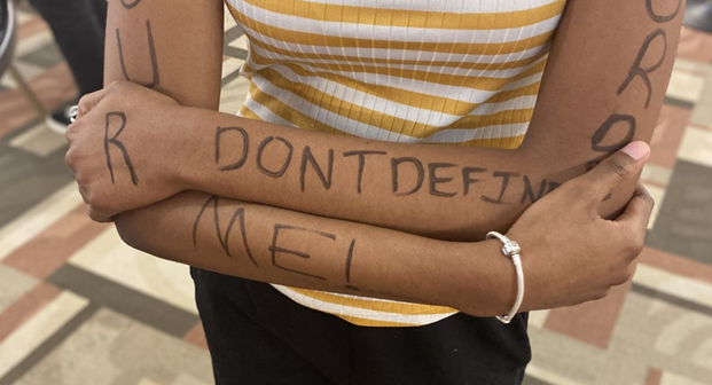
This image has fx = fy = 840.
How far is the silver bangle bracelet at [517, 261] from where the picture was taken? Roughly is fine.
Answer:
24 inches
